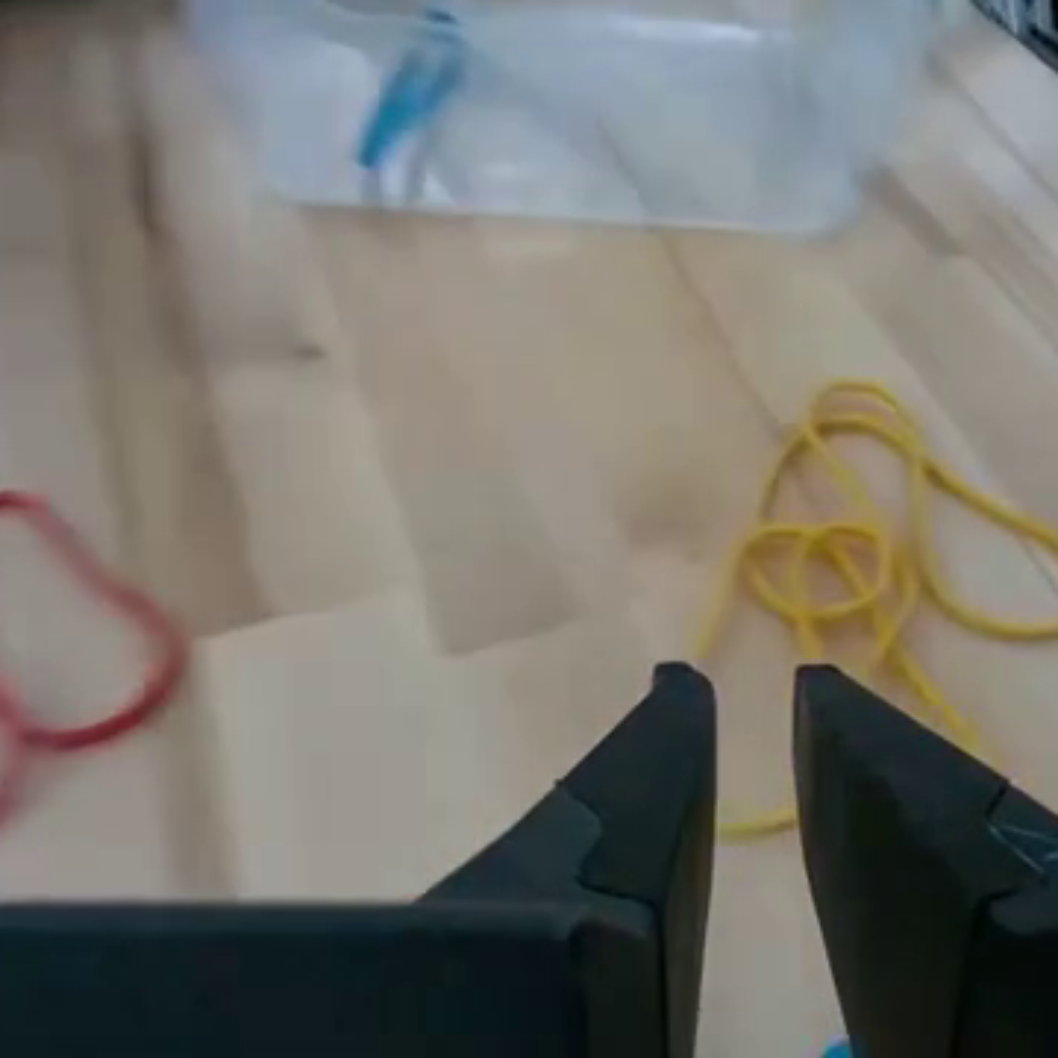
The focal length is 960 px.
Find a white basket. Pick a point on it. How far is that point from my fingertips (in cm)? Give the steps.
Where the fingertips would meet: at (758, 705), depth ~ 11.0 cm
White basket: at (633, 116), depth ~ 30.6 cm
Ahead = object depth - fingertip depth = 30.6 - 11.0 = 19.6 cm
Right of the fingertips ~ -2.2 cm
Down from the fingertips ~ -15.5 cm
Distance = sqrt(ahead**2 + right**2 + down**2) = sqrt(19.6**2 + (-2.2)**2 + (-15.5)**2) = 25.1 cm
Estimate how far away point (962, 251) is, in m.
0.282
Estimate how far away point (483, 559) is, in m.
0.200
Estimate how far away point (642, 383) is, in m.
0.236
